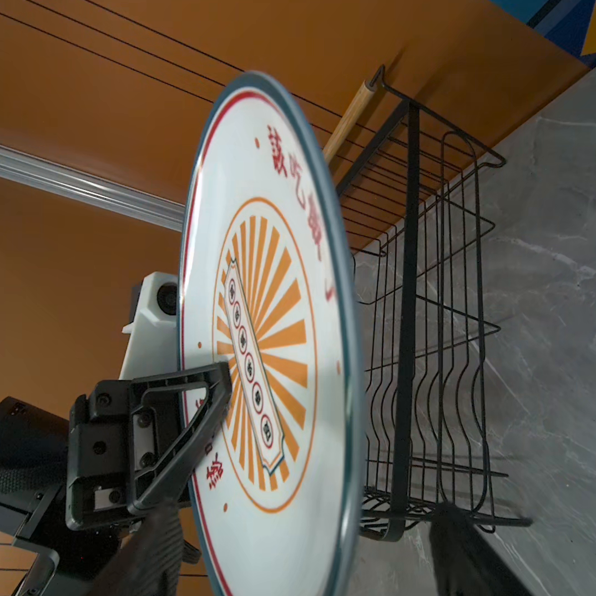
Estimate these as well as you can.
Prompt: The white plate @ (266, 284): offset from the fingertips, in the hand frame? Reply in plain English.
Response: To bring the fingertips to the white plate @ (266, 284), the gripper must move 0.015 m to the left, 0.032 m up and 0.068 m forward.

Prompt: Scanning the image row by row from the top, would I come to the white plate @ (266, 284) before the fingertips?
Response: Yes.

